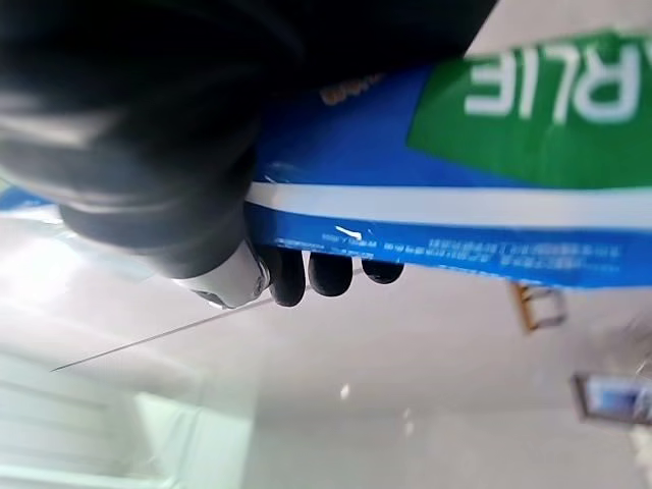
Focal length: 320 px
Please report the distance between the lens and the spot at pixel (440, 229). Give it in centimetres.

7.6 centimetres.

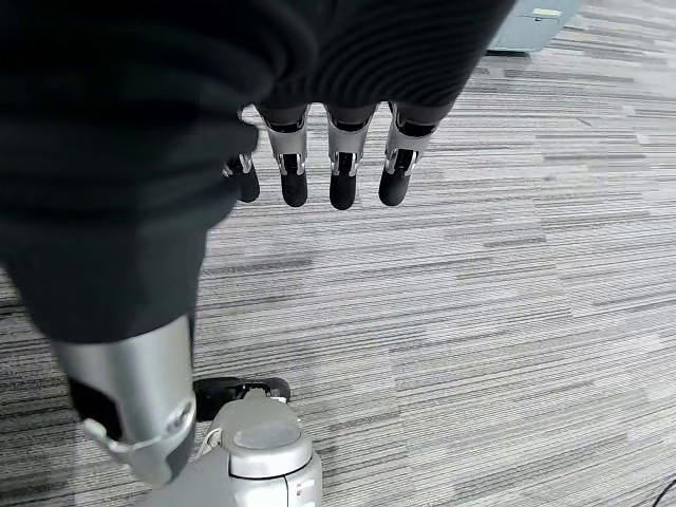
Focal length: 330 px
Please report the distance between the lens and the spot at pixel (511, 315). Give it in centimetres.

72.0 centimetres.

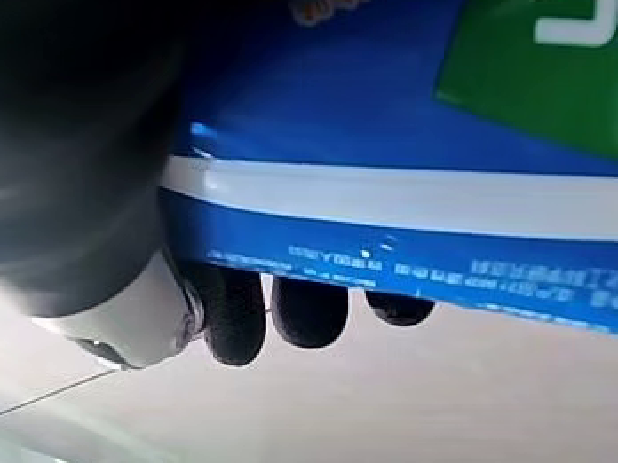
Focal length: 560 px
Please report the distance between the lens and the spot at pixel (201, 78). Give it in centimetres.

9.1 centimetres.

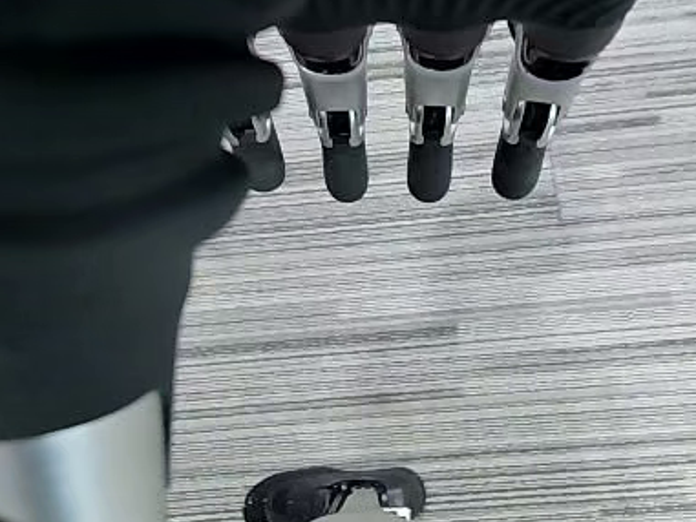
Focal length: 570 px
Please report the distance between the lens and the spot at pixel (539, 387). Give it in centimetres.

58.5 centimetres.

